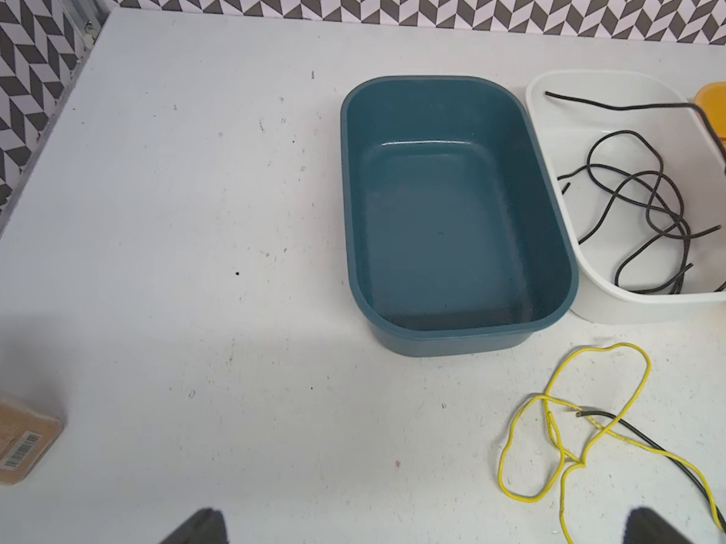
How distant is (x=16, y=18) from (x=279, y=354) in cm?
45.1

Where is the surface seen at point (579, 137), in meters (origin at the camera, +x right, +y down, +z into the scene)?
(0.246, -0.141, 0.438)

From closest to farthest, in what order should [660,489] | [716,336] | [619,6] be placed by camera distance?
1. [660,489]
2. [716,336]
3. [619,6]

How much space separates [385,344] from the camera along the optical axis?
0.316m

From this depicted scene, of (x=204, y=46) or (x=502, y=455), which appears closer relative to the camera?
(x=502, y=455)

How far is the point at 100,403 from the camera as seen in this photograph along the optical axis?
30.9 centimetres

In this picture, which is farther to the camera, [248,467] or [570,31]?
[570,31]

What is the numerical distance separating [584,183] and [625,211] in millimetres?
49

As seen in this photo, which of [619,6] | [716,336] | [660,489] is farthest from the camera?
[619,6]

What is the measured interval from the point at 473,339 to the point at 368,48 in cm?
41.0

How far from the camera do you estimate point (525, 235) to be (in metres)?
0.344

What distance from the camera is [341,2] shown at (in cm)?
54.5

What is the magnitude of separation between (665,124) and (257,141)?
1.354 feet

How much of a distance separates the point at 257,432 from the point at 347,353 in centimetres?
8.4

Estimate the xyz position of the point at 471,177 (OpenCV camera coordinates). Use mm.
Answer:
(115, -89, 408)

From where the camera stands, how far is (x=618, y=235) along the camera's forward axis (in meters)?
0.373

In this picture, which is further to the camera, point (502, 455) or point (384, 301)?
point (384, 301)

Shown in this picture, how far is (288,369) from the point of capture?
31.7cm

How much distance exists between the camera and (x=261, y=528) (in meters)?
0.264

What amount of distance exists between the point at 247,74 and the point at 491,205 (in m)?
0.321

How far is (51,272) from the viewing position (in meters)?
0.366

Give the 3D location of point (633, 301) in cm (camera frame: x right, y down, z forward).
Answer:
(19.7, 2.0, 27.2)

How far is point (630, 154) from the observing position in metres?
0.417
